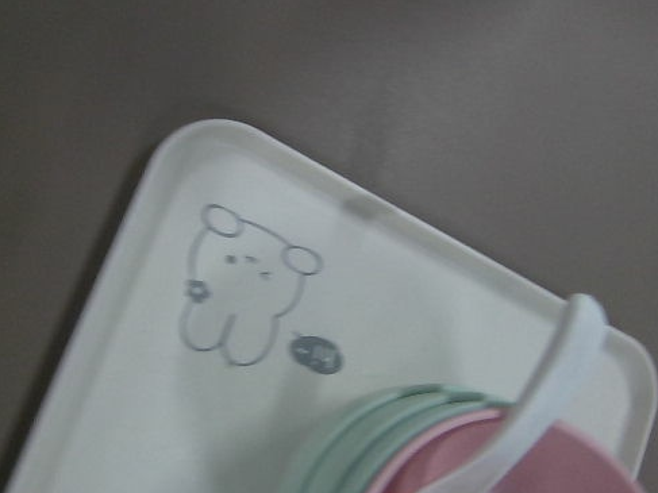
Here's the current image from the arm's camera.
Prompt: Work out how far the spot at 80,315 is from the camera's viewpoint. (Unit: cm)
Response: 25.7 cm

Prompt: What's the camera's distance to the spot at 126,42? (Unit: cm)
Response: 26.8 cm

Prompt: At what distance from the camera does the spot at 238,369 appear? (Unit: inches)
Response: 11.1 in

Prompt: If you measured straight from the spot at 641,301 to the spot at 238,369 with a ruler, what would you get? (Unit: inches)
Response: 9.8 in

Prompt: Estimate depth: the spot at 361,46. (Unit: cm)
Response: 31.5 cm

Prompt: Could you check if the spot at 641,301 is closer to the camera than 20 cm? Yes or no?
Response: No

